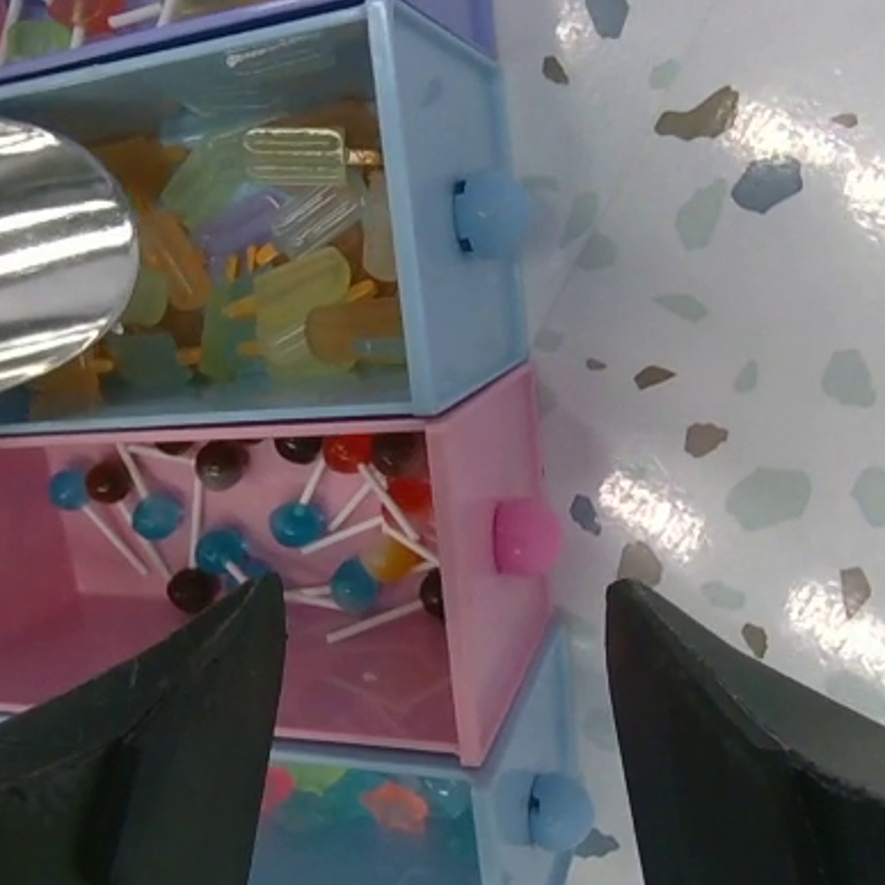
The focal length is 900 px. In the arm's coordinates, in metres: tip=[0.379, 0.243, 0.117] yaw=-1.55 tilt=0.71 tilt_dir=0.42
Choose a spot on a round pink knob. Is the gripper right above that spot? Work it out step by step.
Round pink knob: pixel (527, 527)
Going straight down, the gripper lands at: (536, 503)
Gap right in the image ≈ -0.001 m
Gap up in the image ≈ -0.005 m
Image right, in the arm's axes = (cos(yaw), sin(yaw)) = (cos(-1.55), sin(-1.55)) = (0.021, -1.000)
Image up, in the arm's axes = (-sin(yaw), cos(yaw)) = (1.000, 0.021)
Move = gap right · image right + gap up · image up = -0.001 · (0.021, -1.000) + (-0.005) · (1.000, 0.021) = (-0.005, 0.001) m
New position = tip + move = (0.379, 0.243) + (-0.005, 0.001) = (0.374, 0.244) m
Distance to move = √((-0.005)² + 0.001²) = 0.005 m
Lined up (within 0.02 m)? 0.005 < 0.02, so yes
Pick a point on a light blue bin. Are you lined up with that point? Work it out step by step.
Light blue bin: pixel (435, 88)
Going straight down, the gripper lands at: (536, 503)
Gap right in the image ≈ -0.017 m
Gap up in the image ≈ 0.088 m
Image right, in the arm's axes = (cos(yaw), sin(yaw)) = (cos(-1.55), sin(-1.55)) = (0.021, -1.000)
Image up, in the arm's axes = (-sin(yaw), cos(yaw)) = (1.000, 0.021)
Move = gap right · image right + gap up · image up = -0.017 · (0.021, -1.000) + 0.088 · (1.000, 0.021) = (0.088, 0.019) m
New position = tip + move = (0.379, 0.243) + (0.088, 0.019) = (0.467, 0.262) m
Distance to move = √(0.088² + 0.019²) = 0.090 m
Lined up (within 0.02 m)? 0.090 ≥ 0.02, so no
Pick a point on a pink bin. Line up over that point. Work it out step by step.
Pink bin: pixel (12, 602)
Going straight down, the gripper lands at: (536, 503)
Gap right in the image ≈ -0.165 m
Gap up in the image ≈ -0.046 m
Image right, in the arm's axes = (cos(yaw), sin(yaw)) = (cos(-1.55), sin(-1.55)) = (0.021, -1.000)
Image up, in the arm's axes = (-sin(yaw), cos(yaw)) = (1.000, 0.021)
Move = gap right · image right + gap up · image up = -0.165 · (0.021, -1.000) + (-0.046) · (1.000, 0.021) = (-0.049, 0.164) m
New position = tip + move = (0.379, 0.243) + (-0.049, 0.164) = (0.330, 0.407) m
Distance to move = √((-0.049)² + 0.164²) = 0.171 m
Lined up already (within 0.02 m)? 0.171 ≥ 0.02, so no
